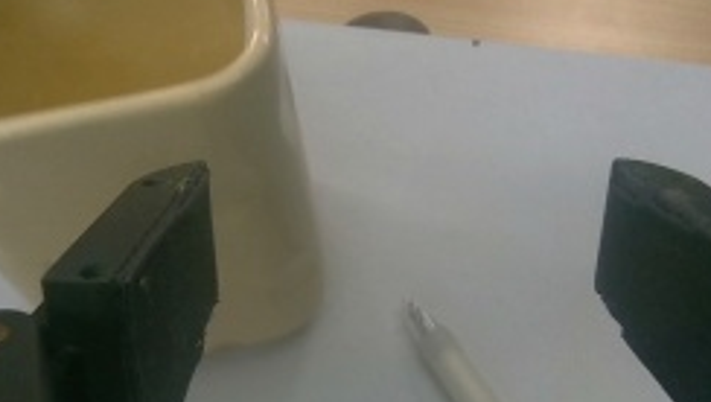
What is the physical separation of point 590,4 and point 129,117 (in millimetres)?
292

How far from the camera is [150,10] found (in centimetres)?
18.8

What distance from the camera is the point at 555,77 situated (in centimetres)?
27.8

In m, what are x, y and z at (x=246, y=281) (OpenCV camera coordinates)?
(-0.030, 0.022, 0.174)

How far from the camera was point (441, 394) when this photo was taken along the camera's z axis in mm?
194

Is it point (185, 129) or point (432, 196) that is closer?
point (185, 129)

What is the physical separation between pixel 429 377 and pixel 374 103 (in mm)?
126

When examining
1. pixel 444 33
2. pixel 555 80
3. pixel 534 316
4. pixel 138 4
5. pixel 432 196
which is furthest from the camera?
pixel 444 33

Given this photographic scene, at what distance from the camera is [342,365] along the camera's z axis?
0.202m

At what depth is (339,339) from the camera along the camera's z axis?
0.208 m

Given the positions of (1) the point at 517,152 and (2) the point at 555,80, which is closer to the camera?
(1) the point at 517,152

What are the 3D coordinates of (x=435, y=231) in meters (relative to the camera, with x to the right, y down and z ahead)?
(0.030, 0.011, 0.232)

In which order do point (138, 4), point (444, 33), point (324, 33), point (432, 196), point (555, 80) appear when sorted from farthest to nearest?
point (444, 33) > point (324, 33) > point (555, 80) > point (432, 196) > point (138, 4)

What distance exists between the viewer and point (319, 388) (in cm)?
19.8

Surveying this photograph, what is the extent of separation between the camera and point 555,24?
1.097 feet

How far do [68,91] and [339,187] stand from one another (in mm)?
101

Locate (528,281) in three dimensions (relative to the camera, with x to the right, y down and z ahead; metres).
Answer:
(0.060, 0.028, 0.217)

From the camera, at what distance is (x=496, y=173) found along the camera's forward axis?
247mm

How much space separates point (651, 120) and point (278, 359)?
0.580ft

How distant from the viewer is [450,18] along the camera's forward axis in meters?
0.342

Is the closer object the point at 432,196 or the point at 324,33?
the point at 432,196

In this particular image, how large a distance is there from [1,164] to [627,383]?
18.0cm

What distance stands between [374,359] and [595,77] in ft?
0.530
